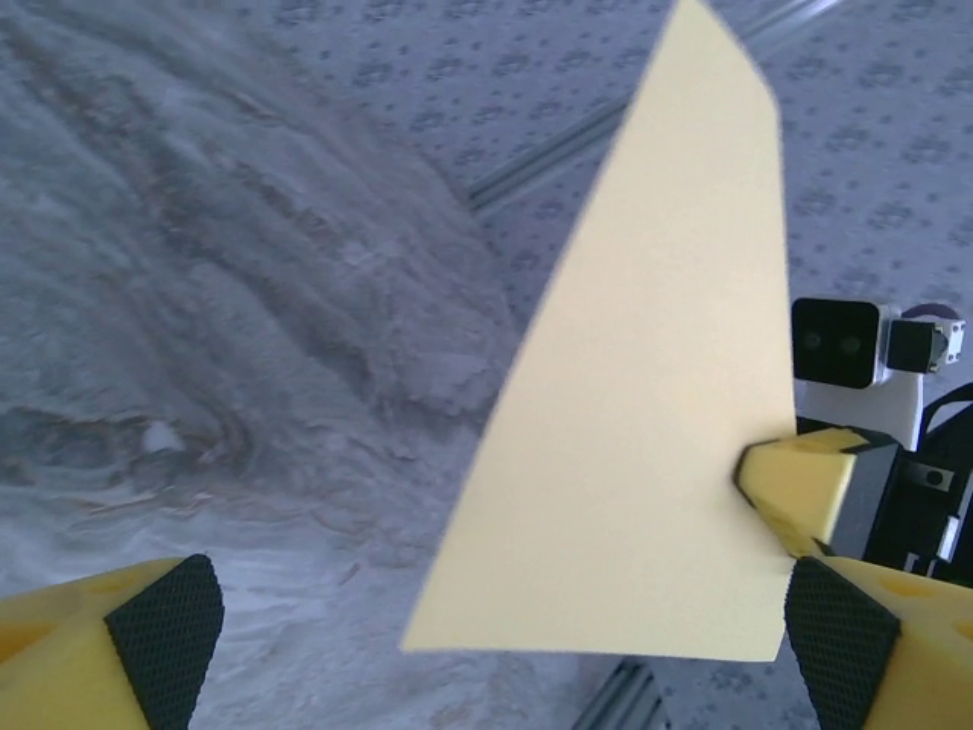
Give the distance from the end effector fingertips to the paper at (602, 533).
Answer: 0.104 m
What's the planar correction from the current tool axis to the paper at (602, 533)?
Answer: right: 0.032 m; down: 0.058 m
